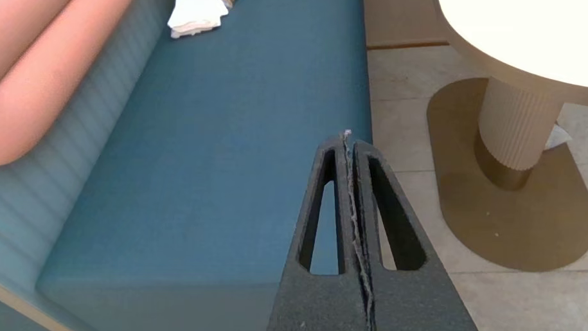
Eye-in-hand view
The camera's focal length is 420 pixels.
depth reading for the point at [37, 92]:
0.63 m
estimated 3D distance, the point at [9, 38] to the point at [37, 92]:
0.08 m
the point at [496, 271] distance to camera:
1.01 m
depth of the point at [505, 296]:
0.96 m
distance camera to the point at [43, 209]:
0.67 m
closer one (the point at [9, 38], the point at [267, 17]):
the point at [9, 38]
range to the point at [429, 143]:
1.30 m
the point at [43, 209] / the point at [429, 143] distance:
1.05 m
